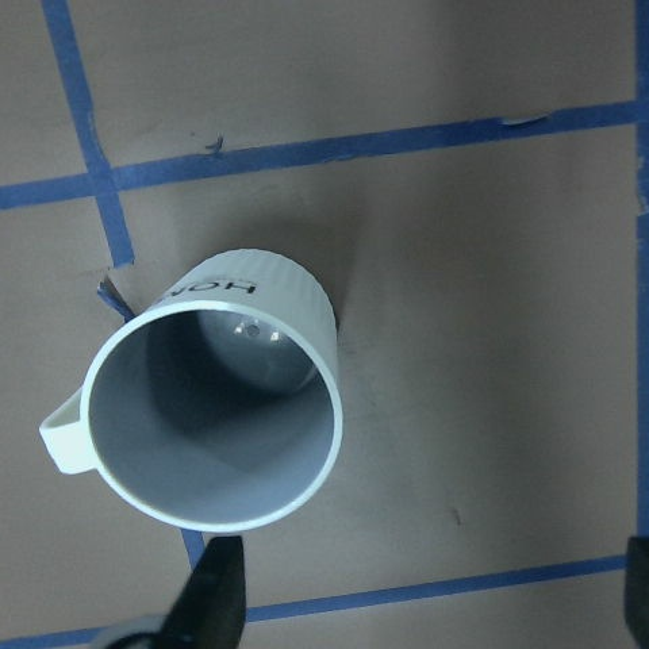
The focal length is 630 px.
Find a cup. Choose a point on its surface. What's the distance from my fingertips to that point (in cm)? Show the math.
Where the fingertips would meet: pixel (430, 551), depth ~ 16.0 cm
Cup: pixel (206, 411), depth ~ 28.2 cm
Ahead = object depth - fingertip depth = 28.2 - 16.0 = 12.2 cm
Right of the fingertips ~ -9.2 cm
Down from the fingertips ~ -1.9 cm
Straight-line distance = sqrt(ahead**2 + right**2 + down**2) = sqrt(12.2**2 + (-9.2)**2 + (-1.9)**2) = 15.4 cm
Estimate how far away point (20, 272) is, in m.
0.280
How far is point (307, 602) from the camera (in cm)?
34.7
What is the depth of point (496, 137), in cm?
27.4
